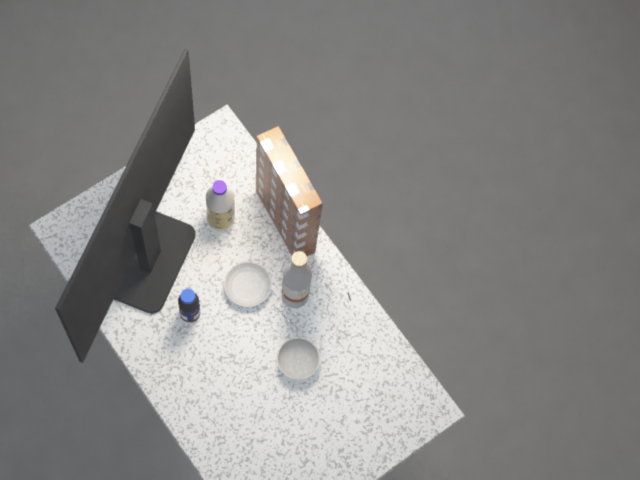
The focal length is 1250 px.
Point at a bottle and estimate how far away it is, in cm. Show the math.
Position in the image: (296, 281)
Opposite edges: (283, 278), (310, 281)
Span in pixels = sqrt((310 - 283)^2 + (281 - 278)^2) = 27 px
True span ≈ 5.5 cm
Distance = focal length * true span / span in pixels = 1250 * 5.5 / 27 = 254.6 cm
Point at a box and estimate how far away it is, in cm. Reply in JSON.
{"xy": [287, 192], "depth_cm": 250.7}
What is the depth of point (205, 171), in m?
2.811
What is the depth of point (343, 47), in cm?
375.1
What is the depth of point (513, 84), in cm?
373.9
